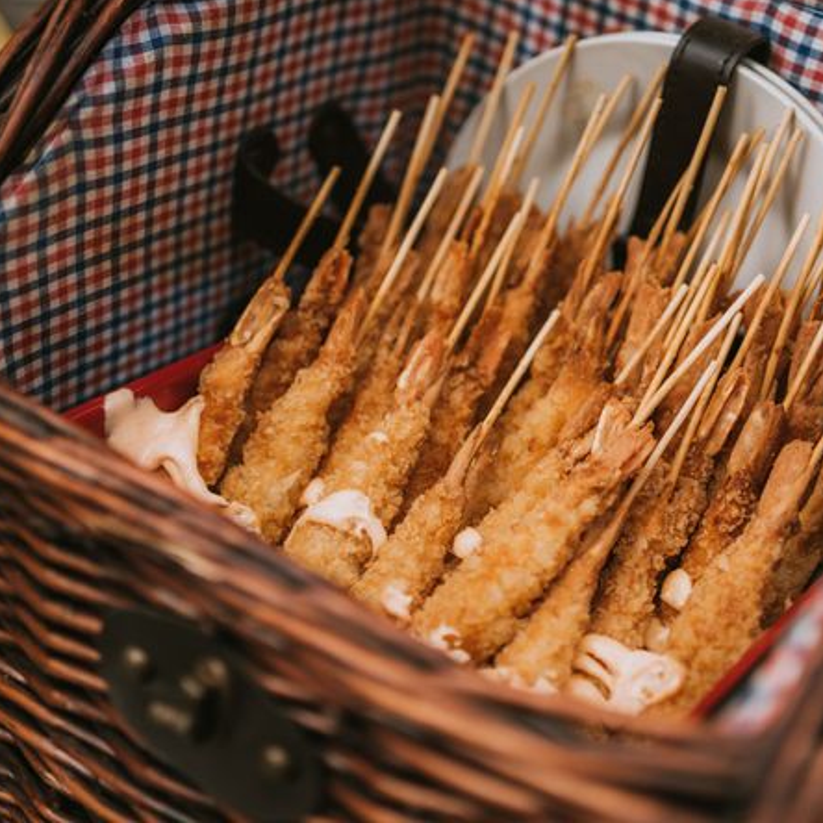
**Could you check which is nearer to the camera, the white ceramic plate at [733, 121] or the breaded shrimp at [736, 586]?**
Of the two, the white ceramic plate at [733, 121] and the breaded shrimp at [736, 586], the one nearest the camera is the breaded shrimp.

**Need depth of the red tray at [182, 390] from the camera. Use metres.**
From the viewpoint of this photo, the red tray at [182, 390] is 0.811 metres away.

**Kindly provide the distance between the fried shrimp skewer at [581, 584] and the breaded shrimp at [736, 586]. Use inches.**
distance from the fried shrimp skewer at [581, 584] to the breaded shrimp at [736, 586] is roughly 2.5 inches

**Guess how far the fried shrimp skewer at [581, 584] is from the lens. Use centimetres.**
Measured from the camera, the fried shrimp skewer at [581, 584] is 71.3 centimetres away.

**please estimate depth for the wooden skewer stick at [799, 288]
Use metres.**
Relative to the camera, the wooden skewer stick at [799, 288] sits at a depth of 0.792 metres.

